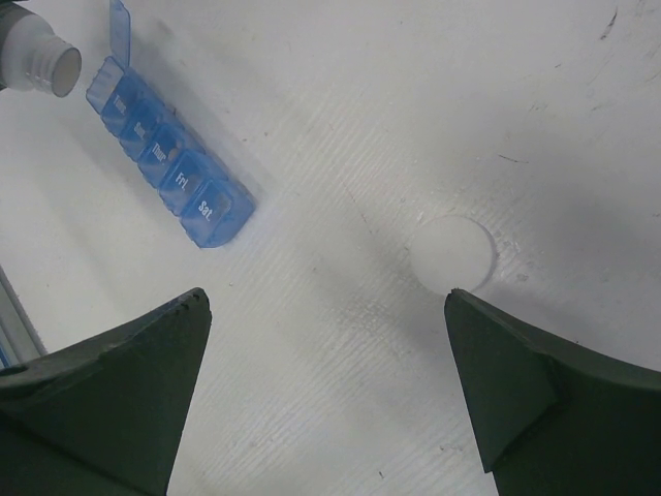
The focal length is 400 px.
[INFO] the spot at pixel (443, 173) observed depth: 20.3 cm.
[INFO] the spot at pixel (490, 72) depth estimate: 19.5 cm.
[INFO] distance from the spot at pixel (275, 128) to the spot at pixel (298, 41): 5.4 cm.
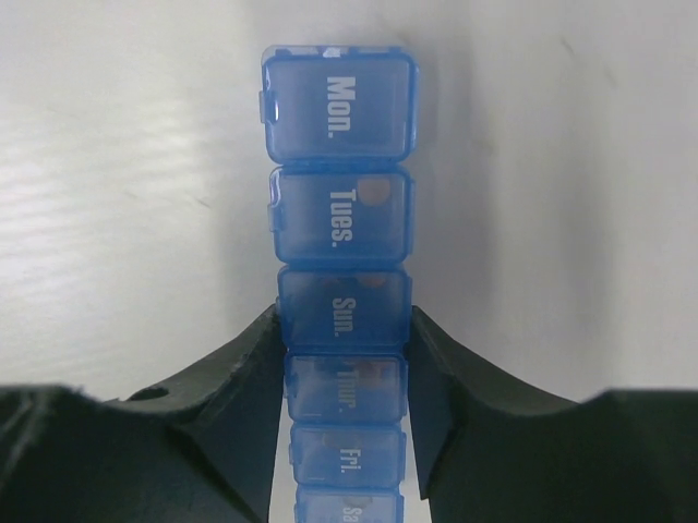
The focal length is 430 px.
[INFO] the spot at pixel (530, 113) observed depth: 13.0 cm.
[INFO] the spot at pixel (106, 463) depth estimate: 4.3 cm.
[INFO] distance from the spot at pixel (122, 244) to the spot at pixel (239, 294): 4.3 cm.
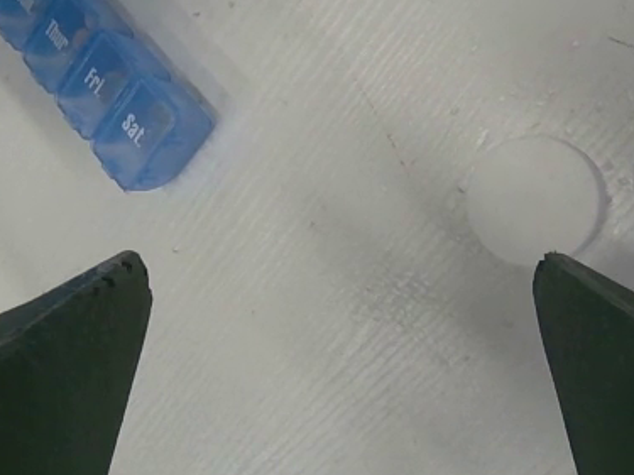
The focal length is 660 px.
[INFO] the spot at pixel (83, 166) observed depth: 28.6 cm.
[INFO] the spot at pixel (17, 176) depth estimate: 30.6 cm.
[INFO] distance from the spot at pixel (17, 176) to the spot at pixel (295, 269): 15.1 cm.
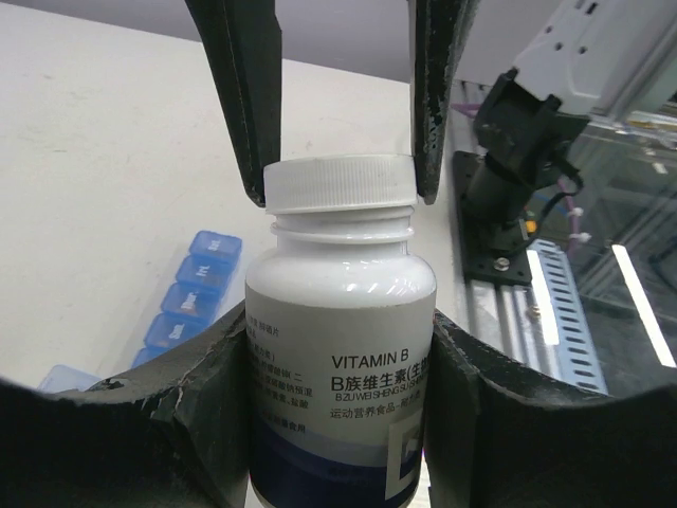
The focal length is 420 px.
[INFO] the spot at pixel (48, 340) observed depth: 29.9 cm.
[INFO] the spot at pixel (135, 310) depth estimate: 32.4 cm.
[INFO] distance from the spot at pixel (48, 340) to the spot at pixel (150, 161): 21.1 cm.
